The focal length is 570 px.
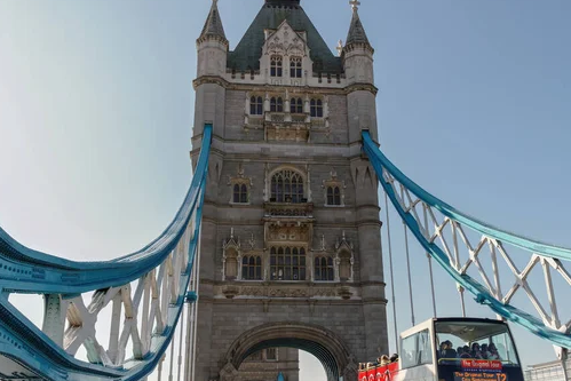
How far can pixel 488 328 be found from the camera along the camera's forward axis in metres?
14.0

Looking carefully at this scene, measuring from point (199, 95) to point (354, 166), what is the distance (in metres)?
9.43

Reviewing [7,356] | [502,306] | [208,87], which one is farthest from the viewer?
[208,87]

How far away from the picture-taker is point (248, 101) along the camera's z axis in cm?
3256

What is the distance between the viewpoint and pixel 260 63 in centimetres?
3387

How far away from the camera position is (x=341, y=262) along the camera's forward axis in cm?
2886

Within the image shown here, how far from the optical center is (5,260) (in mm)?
7938

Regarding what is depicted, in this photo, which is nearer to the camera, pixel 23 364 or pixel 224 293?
pixel 23 364

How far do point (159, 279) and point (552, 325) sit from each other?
11.5 metres

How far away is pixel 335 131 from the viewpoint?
106ft

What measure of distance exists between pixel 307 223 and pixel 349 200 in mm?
2852

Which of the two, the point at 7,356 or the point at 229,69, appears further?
the point at 229,69

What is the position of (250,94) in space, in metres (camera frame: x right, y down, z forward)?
(-2.01, -5.47, 32.71)

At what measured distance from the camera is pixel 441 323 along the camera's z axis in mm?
13576

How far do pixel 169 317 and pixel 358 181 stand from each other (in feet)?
45.6

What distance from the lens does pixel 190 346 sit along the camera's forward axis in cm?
2585

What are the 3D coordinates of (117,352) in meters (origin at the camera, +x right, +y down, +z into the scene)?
(-3.72, 3.60, 12.78)

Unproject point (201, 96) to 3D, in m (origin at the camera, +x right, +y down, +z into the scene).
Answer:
(-4.61, -5.18, 31.82)

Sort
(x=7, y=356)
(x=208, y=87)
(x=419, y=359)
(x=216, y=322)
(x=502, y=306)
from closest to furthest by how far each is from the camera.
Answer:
(x=7, y=356) → (x=419, y=359) → (x=502, y=306) → (x=216, y=322) → (x=208, y=87)

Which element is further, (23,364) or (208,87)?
(208,87)

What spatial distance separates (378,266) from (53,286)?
69.1 ft

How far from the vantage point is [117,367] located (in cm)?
1251

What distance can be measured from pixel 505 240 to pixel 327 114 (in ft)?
52.9
